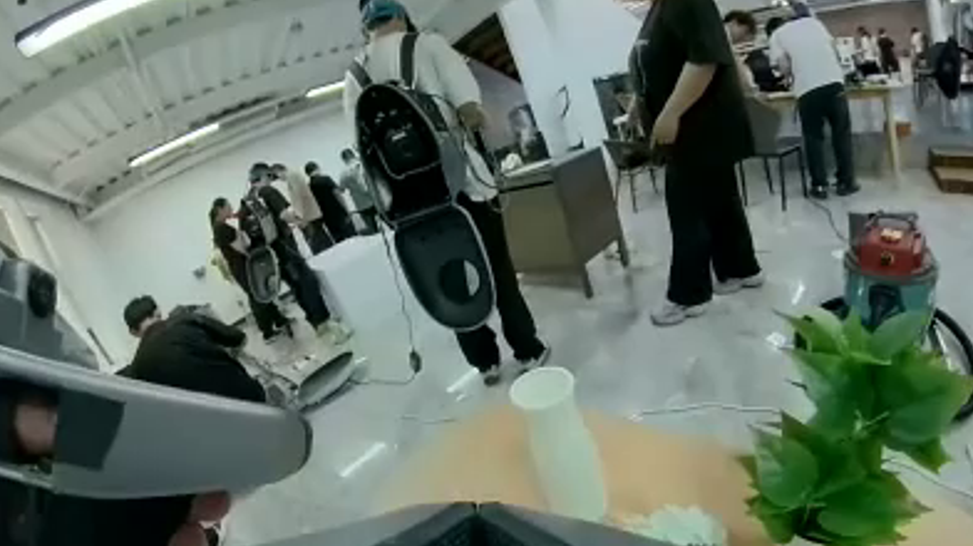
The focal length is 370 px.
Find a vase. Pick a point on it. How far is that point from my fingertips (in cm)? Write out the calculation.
Where the fingertips would meet: pixel (457, 497), depth ≈ 10.7 cm
Vase: pixel (557, 443), depth ≈ 44.8 cm
Ahead = object depth - fingertip depth = 44.8 - 10.7 = 34.1 cm
Right of the fingertips ≈ 10.1 cm
Down from the fingertips ≈ 9.8 cm
Straight-line distance = sqrt(ahead^2 + right^2 + down^2) = sqrt(34.1^2 + 10.1^2 + 9.8^2) = 36.9 cm
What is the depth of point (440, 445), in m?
0.787
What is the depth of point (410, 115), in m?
1.167
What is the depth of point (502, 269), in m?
1.498
